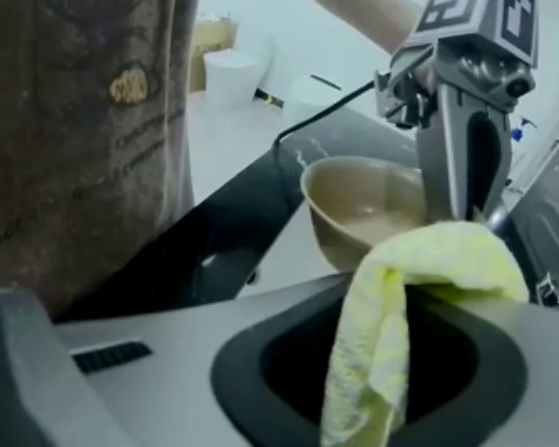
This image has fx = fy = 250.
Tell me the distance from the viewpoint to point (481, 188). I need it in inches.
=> 5.5 in
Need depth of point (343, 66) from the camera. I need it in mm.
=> 1857 mm
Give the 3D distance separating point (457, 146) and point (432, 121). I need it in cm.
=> 2.6 cm
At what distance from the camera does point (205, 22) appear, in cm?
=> 192.5 cm
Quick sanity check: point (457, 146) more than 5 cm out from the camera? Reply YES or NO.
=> YES
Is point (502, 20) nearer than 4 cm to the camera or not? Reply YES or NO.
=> NO
